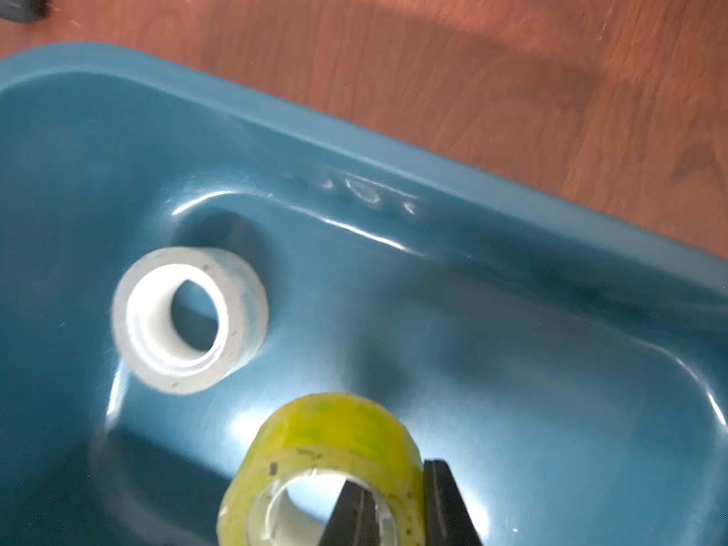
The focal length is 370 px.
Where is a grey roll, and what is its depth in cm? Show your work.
Position in the image: (151, 328)
Edges: (110, 320), (268, 320)
Size in pixels = 268 - 110 = 158 px
Real size ≈ 5.2 cm
Distance = focal length · real size / size in pixels = 370 · 5.2 / 158 = 12.2 cm
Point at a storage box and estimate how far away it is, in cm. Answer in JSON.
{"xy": [548, 386], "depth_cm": 13.0}
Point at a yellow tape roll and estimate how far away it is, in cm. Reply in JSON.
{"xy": [337, 431], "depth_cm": 8.3}
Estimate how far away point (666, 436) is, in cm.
12.7
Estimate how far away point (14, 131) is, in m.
0.083
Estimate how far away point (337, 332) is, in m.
0.135
